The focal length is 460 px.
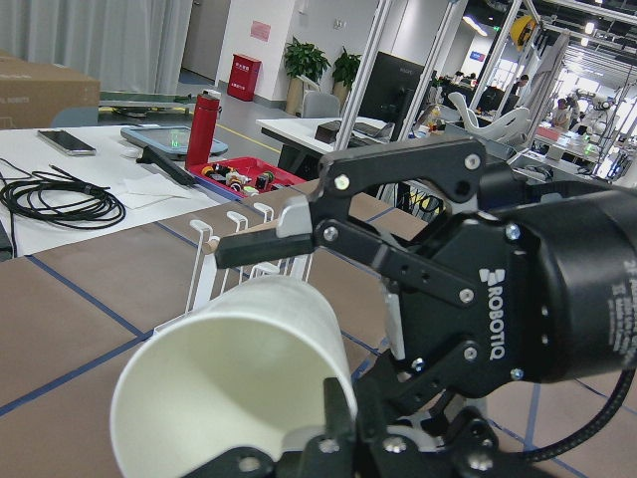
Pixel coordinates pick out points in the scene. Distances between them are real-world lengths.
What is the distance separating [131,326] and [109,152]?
33.67 inches

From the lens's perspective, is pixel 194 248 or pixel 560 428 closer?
pixel 560 428

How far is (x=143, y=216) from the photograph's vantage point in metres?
1.03

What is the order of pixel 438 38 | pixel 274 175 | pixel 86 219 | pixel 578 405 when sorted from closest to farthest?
pixel 578 405 → pixel 86 219 → pixel 274 175 → pixel 438 38

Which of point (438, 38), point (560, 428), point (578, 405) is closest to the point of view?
point (560, 428)

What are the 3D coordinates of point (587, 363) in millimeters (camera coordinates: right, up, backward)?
(99, -46, -172)

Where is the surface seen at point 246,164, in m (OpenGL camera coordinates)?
(-0.241, 0.247, -1.493)

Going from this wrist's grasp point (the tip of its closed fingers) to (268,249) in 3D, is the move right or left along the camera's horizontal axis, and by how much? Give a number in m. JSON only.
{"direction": "left", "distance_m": 0.032}

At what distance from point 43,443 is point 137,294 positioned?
26.2 cm

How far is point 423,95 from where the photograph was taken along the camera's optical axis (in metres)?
1.82

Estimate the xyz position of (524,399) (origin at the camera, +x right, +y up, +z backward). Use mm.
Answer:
(317, -248, -720)

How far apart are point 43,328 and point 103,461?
8.14 inches

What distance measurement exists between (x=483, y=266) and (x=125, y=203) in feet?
3.35

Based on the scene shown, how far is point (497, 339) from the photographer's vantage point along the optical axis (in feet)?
0.62

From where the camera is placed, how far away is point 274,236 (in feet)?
0.57

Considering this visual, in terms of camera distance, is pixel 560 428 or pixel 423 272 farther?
pixel 560 428

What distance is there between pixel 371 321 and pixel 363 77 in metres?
0.78

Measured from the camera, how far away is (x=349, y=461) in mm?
108

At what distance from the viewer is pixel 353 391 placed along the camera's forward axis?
0.15 meters

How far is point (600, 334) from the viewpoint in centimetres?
16.6

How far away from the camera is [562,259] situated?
16.7cm

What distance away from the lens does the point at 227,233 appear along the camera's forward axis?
91.5cm

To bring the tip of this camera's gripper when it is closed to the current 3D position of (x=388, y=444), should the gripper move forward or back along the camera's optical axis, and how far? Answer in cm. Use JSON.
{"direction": "back", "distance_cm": 4.7}

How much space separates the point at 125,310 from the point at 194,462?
0.50m

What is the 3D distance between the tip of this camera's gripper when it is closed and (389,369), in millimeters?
44

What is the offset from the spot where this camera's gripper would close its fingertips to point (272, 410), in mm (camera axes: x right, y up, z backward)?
(-34, -17, -42)

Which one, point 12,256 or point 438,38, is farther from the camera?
point 438,38
